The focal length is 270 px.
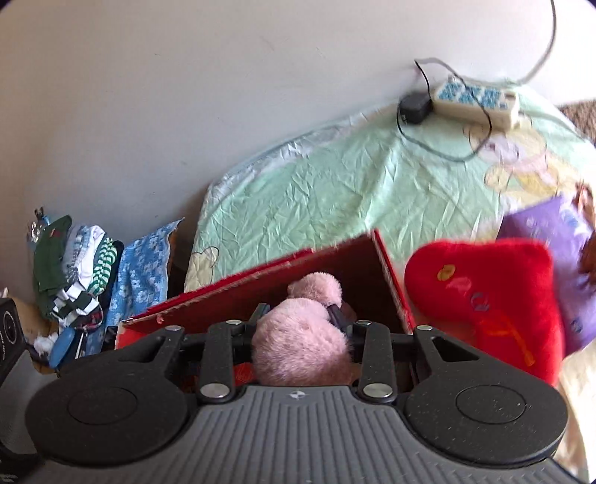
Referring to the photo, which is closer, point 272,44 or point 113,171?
point 272,44

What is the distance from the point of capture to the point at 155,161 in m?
0.558

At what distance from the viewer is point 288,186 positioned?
0.475 meters

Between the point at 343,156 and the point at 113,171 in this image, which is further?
the point at 113,171

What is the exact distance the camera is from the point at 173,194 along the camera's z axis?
0.634m

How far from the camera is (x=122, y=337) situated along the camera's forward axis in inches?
9.83

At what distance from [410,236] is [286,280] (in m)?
0.179

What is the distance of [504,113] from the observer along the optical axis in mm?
316

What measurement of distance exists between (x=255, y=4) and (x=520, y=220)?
1.597 feet

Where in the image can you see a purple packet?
[551, 238]

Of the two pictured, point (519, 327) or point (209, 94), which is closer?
point (519, 327)

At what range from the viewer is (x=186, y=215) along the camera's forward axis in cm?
68.5

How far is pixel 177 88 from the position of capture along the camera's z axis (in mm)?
437

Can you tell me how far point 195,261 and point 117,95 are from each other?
384mm

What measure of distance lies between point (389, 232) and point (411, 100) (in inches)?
10.64

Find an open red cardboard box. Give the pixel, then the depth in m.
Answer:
(357, 260), 0.214 m

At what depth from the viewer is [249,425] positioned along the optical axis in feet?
0.153

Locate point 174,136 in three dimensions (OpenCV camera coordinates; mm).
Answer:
(-264, -224, 518)

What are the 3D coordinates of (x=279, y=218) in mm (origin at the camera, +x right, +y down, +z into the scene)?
(-29, -36, 435)

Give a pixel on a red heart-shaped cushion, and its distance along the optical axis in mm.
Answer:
(484, 298), 171 mm

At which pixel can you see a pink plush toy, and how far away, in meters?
(302,335), 0.092 meters
